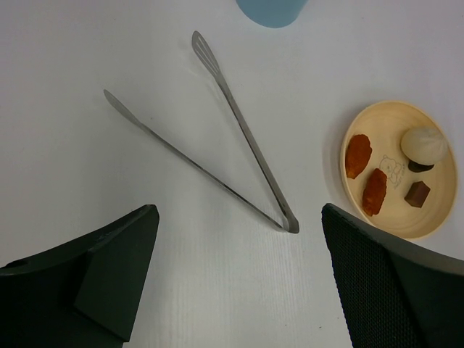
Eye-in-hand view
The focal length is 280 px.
Input: How far ahead of the fingertips is the dark brown chunk seen at (417,193), measured along the gripper's pointing direction? Use a full sentence.
Output: The forward offset of the dark brown chunk seen at (417,193) from the gripper's fingertips along the gripper's axis is 159 mm.
Input: What is the distance that the fingertips are from the plate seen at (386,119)? Tell me briefly.
Output: Straight-line range from the fingertips to the plate: 366 mm.
Input: Relative to my fingertips, how far to the side is the dark brown chunk seen at (417,193)? Use a full sentence.
Output: Compared with the fingertips, the dark brown chunk seen at (417,193) sits off to the side by 259 mm right.
